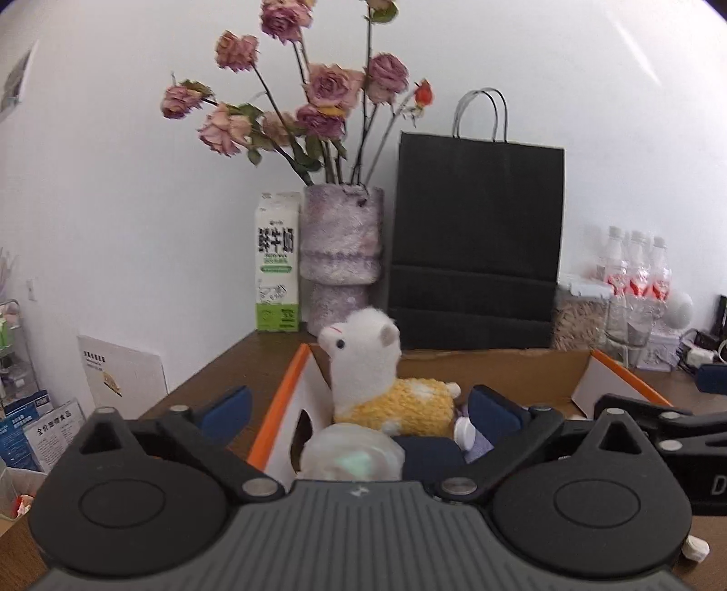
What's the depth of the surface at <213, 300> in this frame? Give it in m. 0.68 m
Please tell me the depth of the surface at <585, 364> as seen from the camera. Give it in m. 0.33 m
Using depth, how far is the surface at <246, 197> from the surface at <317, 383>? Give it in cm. 45 cm
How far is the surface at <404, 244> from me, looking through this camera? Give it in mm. 478 mm
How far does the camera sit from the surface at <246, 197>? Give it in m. 0.62 m
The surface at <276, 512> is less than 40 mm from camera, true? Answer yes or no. no
